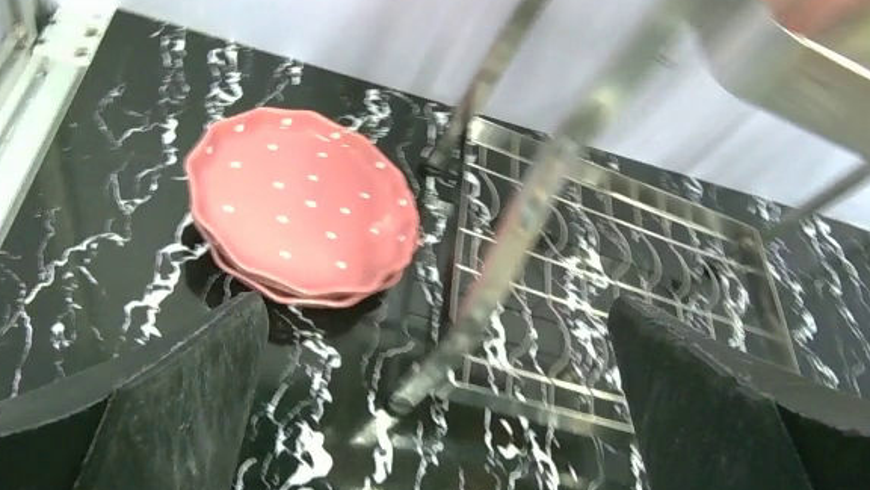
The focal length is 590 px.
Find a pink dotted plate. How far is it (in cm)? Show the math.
Position in the image: (305, 207)
Edges: (191, 203), (413, 203)
Span in pixels = 413 − 191 = 222 px
Actual span ≈ 19.3 cm
Distance = focal length × actual span / span in pixels = 590 × 19.3 / 222 = 51.3 cm
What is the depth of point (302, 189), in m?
0.512
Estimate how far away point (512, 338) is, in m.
0.550
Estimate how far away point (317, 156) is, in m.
0.543
